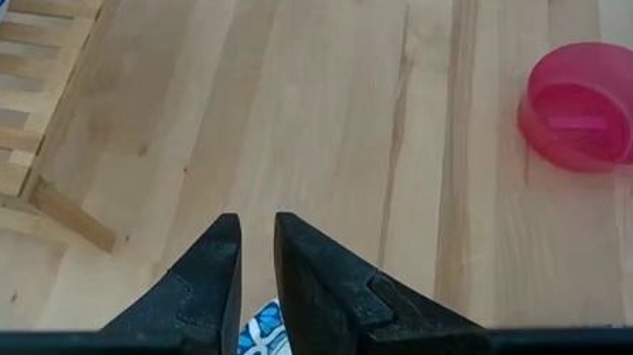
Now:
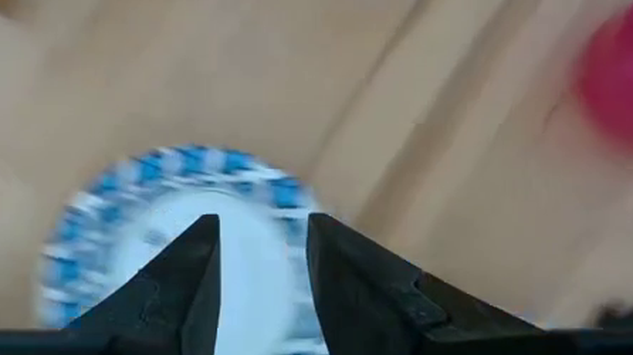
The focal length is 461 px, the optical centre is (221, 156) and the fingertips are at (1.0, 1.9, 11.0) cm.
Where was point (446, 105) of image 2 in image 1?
[452, 193]
